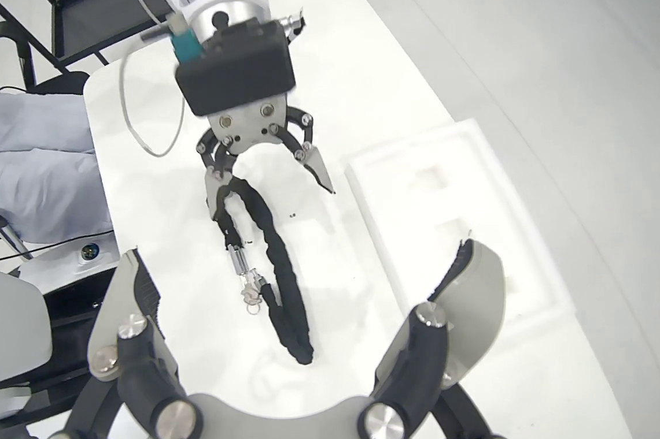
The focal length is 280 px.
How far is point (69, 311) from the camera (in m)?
0.751
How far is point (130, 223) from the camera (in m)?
0.466
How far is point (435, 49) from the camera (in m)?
1.174
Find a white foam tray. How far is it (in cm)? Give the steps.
Location: (429, 191)
Endpoints: (384, 268), (526, 210)
Size in pixels = √((526 - 384)² + (268 - 210)²) = 153 px
Actual size ≈ 21.7 cm
Distance from the camera = focal length × actual size / size in pixels = 280 × 21.7 / 153 = 39.7 cm
